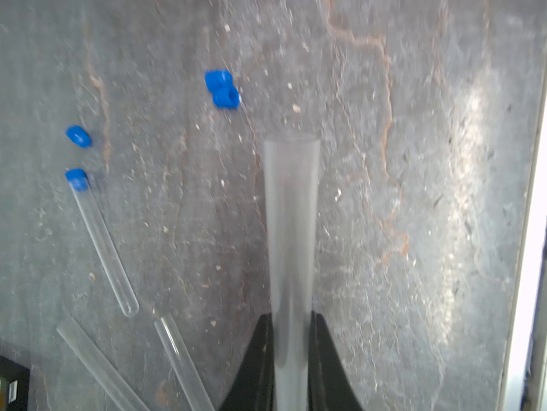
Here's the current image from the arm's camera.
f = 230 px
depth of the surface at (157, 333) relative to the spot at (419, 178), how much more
Around 8.3 cm.
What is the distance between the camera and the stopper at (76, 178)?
Around 26.4 cm.
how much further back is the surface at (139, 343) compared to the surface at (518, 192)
Around 11.1 cm.
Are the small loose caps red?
No, the small loose caps are blue.
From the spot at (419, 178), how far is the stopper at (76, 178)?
Around 33.4 cm.
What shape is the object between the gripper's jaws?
It is a long, straight tube.
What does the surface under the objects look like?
It is a grey, worn-looking surface with cracks and pale specks.
